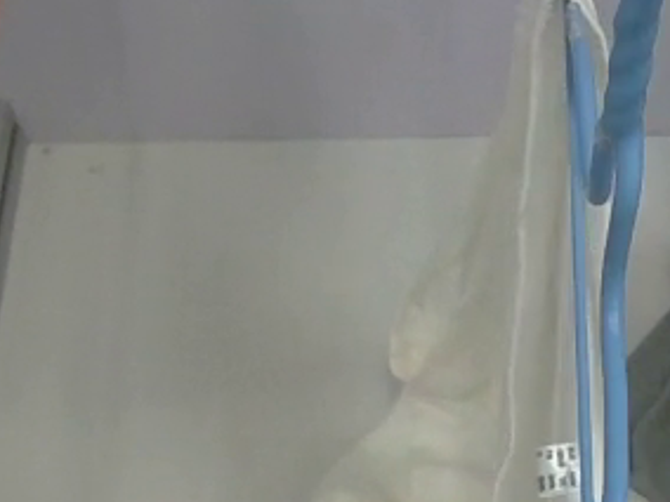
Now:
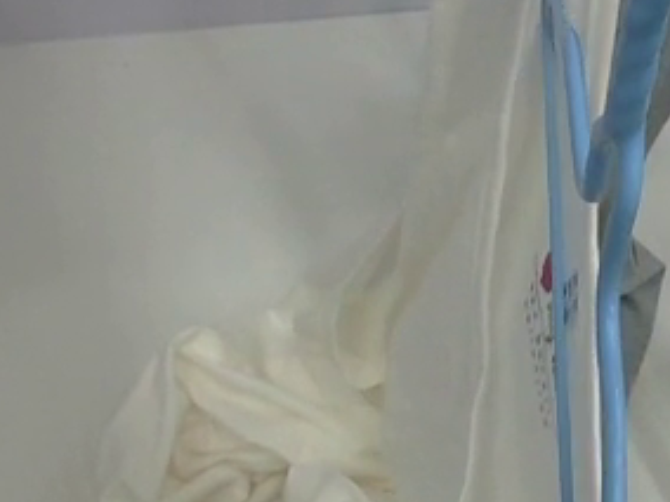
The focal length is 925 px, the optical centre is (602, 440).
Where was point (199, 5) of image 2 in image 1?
[474, 116]
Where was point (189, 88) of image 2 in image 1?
[446, 200]
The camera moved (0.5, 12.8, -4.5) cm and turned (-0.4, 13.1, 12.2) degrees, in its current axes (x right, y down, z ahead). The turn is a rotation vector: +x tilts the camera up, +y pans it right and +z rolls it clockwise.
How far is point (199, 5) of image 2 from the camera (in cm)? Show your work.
Match in image 1: (474, 116)
Lens distortion: small
Without the rotation = (474, 116) rotated by (0.4, -13.1, -12.2) degrees = (175, 146)
Disparity in y = 146 - 5 = 141 px
Pixels from centre = 146 - 440 = -294 px
Depth = (focal length · move down - pixels from centre · move ahead) / disparity = (925 · 12.8 - (-294) · (-4.5)) / 141 = (11840 - 1323) / 141 = 10517 / 141 = 74.6 cm
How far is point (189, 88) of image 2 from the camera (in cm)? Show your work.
Match in image 1: (446, 200)
Lens distortion: small
Without the rotation = (446, 200) rotated by (0.4, -13.1, -12.2) degrees = (163, 240)
Disparity in y = 240 - 88 = 152 px
Pixels from centre = 240 - 440 = -200 px
Depth = (focal length · move down - pixels from centre · move ahead) / disparity = (925 · 12.8 - (-200) · (-4.5)) / 152 = (11840 - 900) / 152 = 10940 / 152 = 72.0 cm
